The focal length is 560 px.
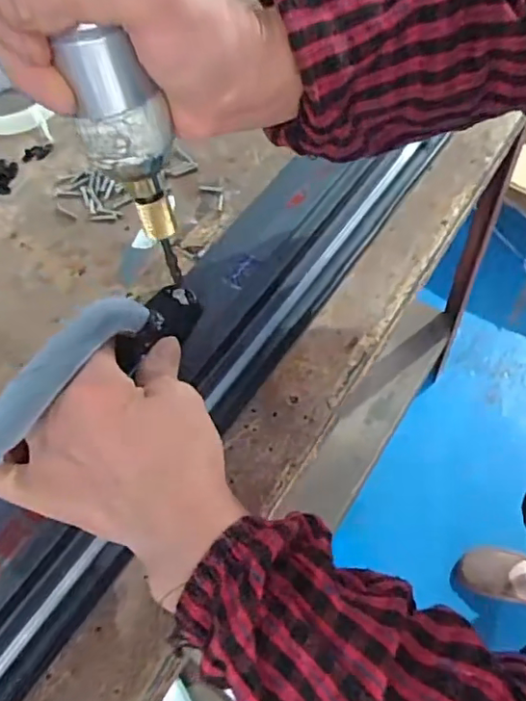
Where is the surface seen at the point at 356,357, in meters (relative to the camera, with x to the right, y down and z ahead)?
(0.071, 0.006, 0.414)

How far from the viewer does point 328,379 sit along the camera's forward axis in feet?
1.332

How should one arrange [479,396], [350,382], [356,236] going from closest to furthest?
[350,382] → [356,236] → [479,396]

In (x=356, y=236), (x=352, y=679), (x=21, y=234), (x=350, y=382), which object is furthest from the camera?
(x=21, y=234)

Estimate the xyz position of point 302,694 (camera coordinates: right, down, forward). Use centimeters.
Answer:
(1.5, 13.3, 20.9)

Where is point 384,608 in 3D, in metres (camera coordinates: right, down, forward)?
(0.050, 0.105, 0.221)

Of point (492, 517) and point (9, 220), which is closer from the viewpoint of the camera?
point (9, 220)

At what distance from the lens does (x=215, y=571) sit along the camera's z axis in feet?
0.772

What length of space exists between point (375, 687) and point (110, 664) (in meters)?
0.185

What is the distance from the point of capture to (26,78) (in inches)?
9.24

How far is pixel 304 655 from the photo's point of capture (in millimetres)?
212

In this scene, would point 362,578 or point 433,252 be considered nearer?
point 362,578

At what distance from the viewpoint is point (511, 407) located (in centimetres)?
122.4

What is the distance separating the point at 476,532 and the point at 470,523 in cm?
2.2

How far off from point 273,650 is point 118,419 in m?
0.121

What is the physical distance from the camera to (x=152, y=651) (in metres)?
0.319

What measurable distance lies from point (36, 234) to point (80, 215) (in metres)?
0.042

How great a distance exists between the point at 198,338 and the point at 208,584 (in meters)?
0.161

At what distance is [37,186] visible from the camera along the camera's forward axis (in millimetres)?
535

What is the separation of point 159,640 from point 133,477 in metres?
0.127

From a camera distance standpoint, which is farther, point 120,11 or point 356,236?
point 356,236

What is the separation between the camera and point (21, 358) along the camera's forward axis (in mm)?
439

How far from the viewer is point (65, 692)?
310 millimetres
